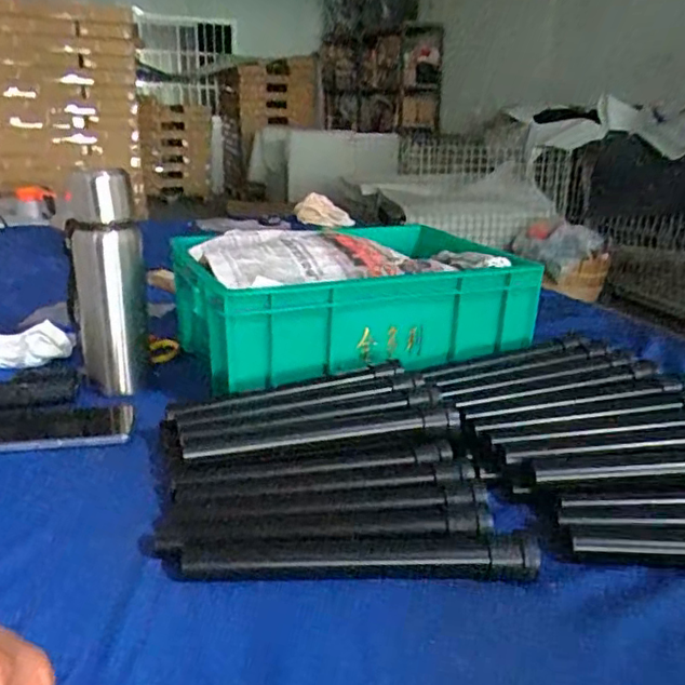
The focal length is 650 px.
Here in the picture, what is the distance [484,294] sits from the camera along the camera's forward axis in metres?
0.77

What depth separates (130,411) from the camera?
69.4 cm

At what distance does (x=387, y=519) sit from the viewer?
499mm

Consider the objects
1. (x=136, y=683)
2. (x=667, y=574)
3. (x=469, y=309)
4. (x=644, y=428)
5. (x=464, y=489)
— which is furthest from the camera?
(x=469, y=309)

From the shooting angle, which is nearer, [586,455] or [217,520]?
[217,520]

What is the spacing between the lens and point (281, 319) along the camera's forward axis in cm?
66.8

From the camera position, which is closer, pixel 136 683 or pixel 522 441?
pixel 136 683

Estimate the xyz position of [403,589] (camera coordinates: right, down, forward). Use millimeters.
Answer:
(43, 173, 453)

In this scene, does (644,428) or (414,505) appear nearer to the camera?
(414,505)

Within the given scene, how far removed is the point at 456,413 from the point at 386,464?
0.287 feet

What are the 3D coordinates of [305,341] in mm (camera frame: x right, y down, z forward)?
(-40, -1, 691)

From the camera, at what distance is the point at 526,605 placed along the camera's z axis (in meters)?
0.44

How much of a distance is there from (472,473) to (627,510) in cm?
12.3

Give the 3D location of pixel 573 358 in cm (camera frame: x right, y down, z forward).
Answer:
(26.2, 1.8, 73.6)

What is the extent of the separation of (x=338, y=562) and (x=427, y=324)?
0.36 meters

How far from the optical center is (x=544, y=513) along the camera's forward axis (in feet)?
1.70

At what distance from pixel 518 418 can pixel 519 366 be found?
118 millimetres

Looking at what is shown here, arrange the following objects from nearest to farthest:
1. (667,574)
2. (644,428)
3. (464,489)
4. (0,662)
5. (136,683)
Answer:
(0,662) → (136,683) → (667,574) → (464,489) → (644,428)

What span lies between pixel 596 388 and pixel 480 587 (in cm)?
29.3

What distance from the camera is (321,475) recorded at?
0.55m

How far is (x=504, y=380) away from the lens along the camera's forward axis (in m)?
0.69

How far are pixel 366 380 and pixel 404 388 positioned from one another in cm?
4.0

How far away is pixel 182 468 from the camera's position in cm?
55.3
